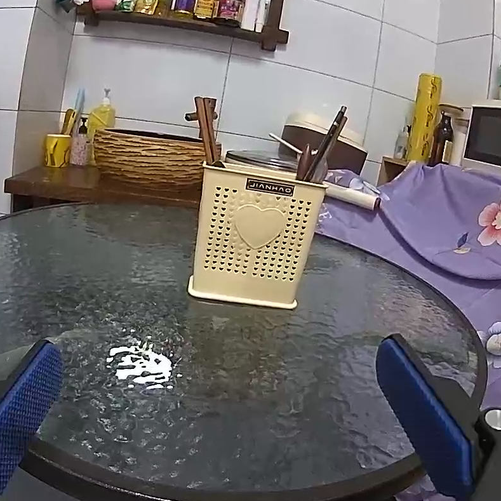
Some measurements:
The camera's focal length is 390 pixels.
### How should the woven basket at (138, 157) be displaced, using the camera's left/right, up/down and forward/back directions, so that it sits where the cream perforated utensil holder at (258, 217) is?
Right: 10.0 inches / down: 6.8 inches / back: 21.8 inches

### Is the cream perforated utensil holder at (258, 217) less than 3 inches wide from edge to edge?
No

